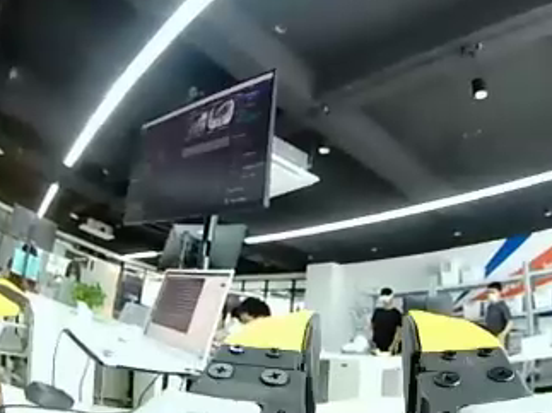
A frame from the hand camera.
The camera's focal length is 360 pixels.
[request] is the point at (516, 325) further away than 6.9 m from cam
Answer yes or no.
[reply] no
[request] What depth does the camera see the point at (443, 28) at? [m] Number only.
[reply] 2.27
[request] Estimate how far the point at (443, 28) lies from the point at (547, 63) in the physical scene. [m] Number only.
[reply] 1.01
